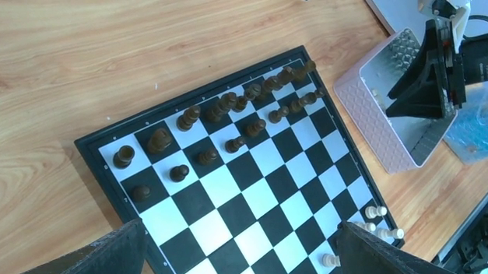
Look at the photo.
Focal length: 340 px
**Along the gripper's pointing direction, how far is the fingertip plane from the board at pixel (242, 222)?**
12.2 cm

